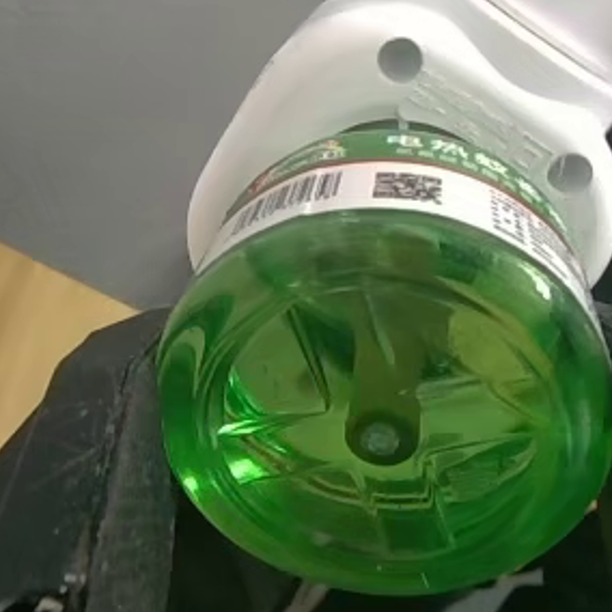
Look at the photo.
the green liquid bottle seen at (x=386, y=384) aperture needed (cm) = 4.3
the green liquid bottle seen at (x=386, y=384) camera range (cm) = 8.5
